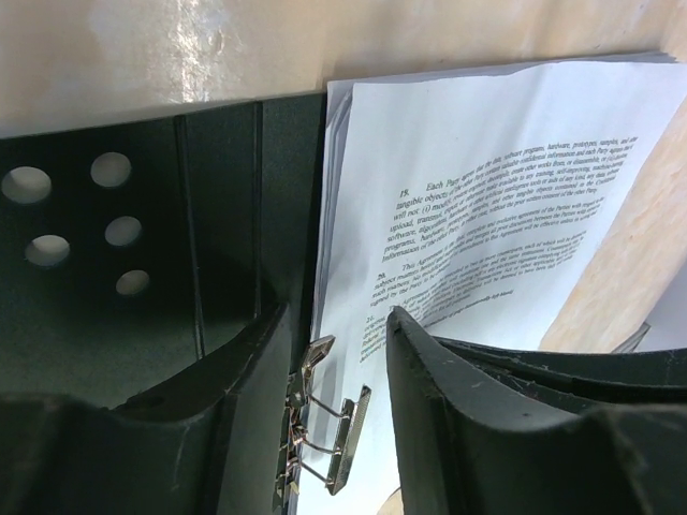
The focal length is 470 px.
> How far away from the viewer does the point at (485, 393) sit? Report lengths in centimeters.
8.0 centimeters
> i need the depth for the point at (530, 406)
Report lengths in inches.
2.9 inches
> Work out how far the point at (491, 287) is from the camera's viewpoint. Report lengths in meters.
0.249 meters
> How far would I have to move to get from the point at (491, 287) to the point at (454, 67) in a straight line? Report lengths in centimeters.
13.6 centimeters
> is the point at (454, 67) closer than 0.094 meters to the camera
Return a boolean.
false
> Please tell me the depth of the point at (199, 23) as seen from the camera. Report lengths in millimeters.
91 millimeters
